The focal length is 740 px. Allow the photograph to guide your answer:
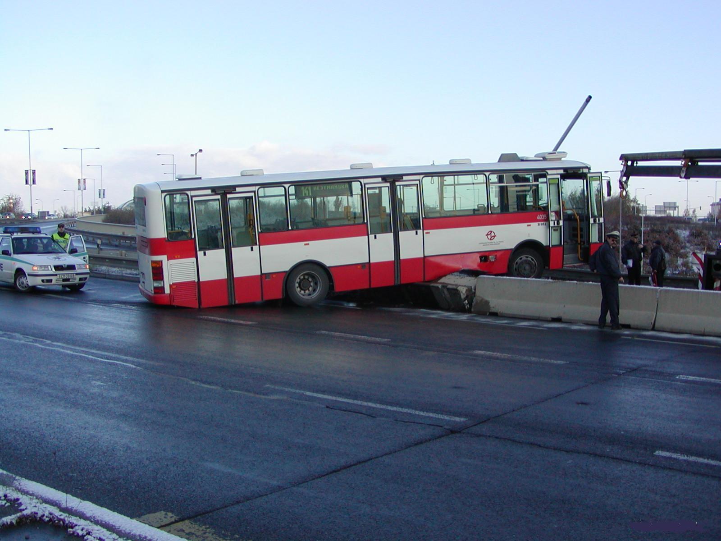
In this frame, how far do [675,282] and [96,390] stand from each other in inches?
641

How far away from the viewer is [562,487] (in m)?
5.68

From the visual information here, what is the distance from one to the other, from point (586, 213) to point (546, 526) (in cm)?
1568

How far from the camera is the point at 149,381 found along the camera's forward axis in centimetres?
959

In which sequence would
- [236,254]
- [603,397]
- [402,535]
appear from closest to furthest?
[402,535], [603,397], [236,254]

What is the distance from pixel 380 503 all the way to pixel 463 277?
12.6 m

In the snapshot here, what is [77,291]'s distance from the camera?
21.9 meters

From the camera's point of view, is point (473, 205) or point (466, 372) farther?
point (473, 205)

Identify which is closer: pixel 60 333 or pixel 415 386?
pixel 415 386

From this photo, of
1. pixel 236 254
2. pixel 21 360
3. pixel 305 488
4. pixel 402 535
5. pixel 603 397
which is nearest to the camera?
pixel 402 535

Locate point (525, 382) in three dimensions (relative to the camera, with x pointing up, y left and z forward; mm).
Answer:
(-1424, -2108, 9492)

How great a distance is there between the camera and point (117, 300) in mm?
19484

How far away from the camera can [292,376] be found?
990 centimetres

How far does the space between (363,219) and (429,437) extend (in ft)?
36.9

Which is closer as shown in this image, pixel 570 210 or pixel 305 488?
pixel 305 488

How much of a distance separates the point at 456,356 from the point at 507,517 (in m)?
6.16

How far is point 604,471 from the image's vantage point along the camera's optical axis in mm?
6039

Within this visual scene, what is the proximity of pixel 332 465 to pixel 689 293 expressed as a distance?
9749 mm

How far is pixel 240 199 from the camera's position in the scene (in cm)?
1728

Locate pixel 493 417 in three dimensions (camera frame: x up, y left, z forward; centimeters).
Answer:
(-153, -139, 778)

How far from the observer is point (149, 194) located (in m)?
16.7

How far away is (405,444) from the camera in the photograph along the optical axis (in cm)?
684

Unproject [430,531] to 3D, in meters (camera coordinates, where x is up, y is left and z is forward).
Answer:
(-1.72, -0.46, 4.90)
